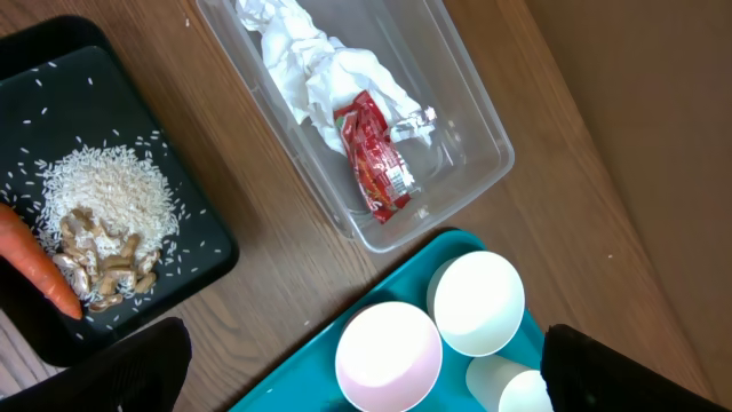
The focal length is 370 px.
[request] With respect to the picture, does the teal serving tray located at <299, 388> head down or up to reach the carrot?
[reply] Up.
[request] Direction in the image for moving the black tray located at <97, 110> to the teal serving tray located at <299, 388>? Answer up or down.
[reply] Down.
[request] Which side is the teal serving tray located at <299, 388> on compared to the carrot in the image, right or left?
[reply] Right.
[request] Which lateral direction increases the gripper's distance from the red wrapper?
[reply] Left.
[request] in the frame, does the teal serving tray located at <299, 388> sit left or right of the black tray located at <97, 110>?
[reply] Right.
